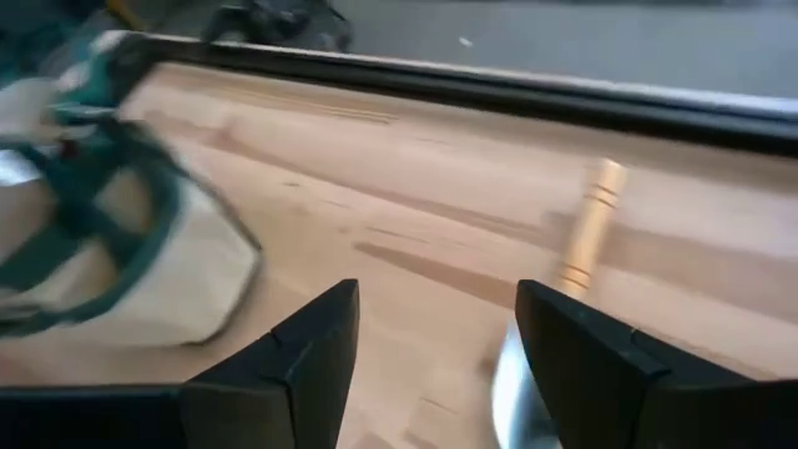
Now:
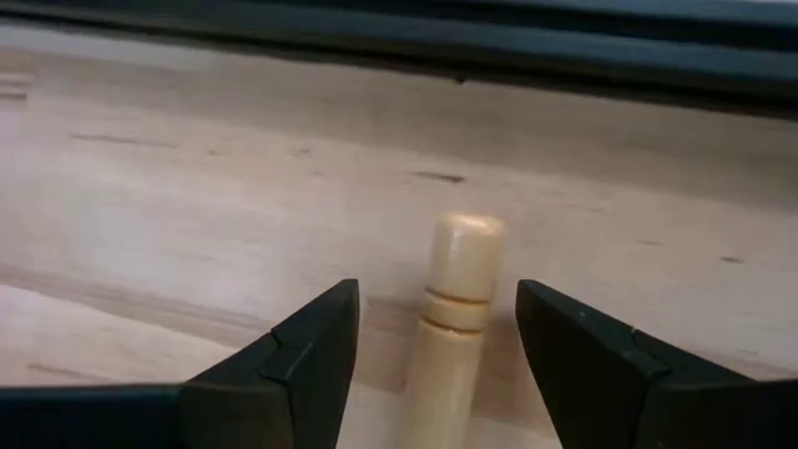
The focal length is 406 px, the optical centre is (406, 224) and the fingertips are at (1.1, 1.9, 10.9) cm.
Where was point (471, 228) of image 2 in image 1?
[614, 166]
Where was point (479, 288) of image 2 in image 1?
[618, 192]
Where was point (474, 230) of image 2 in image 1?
[615, 166]
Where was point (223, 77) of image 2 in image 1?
[492, 122]
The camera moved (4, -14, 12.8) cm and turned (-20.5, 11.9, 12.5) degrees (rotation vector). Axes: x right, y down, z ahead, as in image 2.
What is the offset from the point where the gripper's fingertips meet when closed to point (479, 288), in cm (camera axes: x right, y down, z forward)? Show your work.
Same point in image 1: (618, 192)
Lens distortion: small
Corrected for the turn = (618, 192) rotated by (20.5, -11.9, -12.5) degrees = (509, 5)
Shift in y = 5 - 288 = -283 px
Pixels from centre = 5 - 224 = -219 px
Depth = (focal length * move down - pixels from centre * move ahead) / shift = (406 * (-14) - (-219) * 12.8) / (-283) = (-5684 - (-2803.2)) / (-283) = -2880.8 / (-283) = 10.2 cm
Right of the camera = (x - centre x) * depth / focal length = (479 - 406) * 10.2 / 406 = 1.8 cm
Down from the camera = (y - centre y) * depth / focal length = (288 - 224) * 10.2 / 406 = 1.6 cm
From the fingertips = (right, down, depth) - fingertips = (1.8, 1.6, 10.2) - (1.1, 1.9, 10.9) = (0.7, -0.3, -0.7) cm
Between the fingers? yes
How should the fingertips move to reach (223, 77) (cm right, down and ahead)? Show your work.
Same point in image 1: (492, 122)
Lens distortion: small
Corrected for the turn = (492, 122) rotated by (20.5, -11.9, -12.5) degrees = (368, -62)
Shift in x = 368 - 223 = 145 px
Pixels from centre = 368 - 406 = -38 px
Depth = (focal length * move right - pixels from centre * move ahead) / shift = (406 * 4 - (-38) * 12.8) / 145 = (1624 - (-486.4)) / 145 = 2110.4 / 145 = 14.6 cm
Right of the camera = (x - centre x) * depth / focal length = (223 - 406) * 14.6 / 406 = -6.6 cm
Down from the camera = (y - centre y) * depth / focal length = (77 - 224) * 14.6 / 406 = -5.3 cm
From the fingertips = (right, down, depth) - fingertips = (-6.6, -5.3, 14.6) - (1.1, 1.9, 10.9) = (-7.7, -7.2, 3.7) cm
Between the fingers? no
